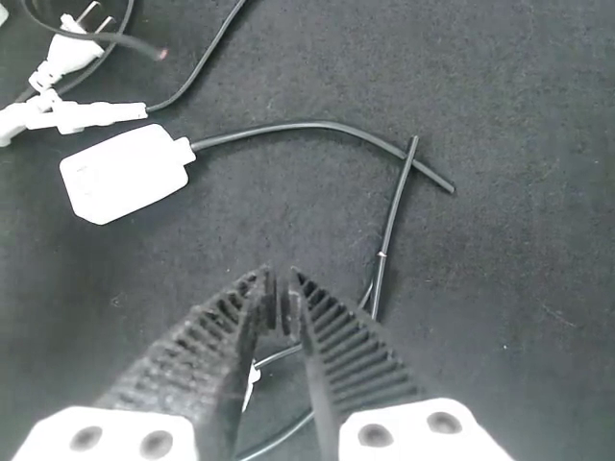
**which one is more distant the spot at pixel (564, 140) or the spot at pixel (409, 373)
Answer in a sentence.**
I think the spot at pixel (564, 140).

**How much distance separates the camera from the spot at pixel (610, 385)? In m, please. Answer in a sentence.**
The camera is 0.178 meters from the spot at pixel (610, 385).

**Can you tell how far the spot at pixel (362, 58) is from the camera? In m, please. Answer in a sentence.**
The spot at pixel (362, 58) sits about 0.207 meters away.

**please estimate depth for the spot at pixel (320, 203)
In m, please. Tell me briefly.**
Roughly 0.199 meters from the viewpoint.

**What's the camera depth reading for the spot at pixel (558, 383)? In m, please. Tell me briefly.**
Approximately 0.180 meters.

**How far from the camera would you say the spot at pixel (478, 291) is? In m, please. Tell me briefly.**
Around 0.188 meters.

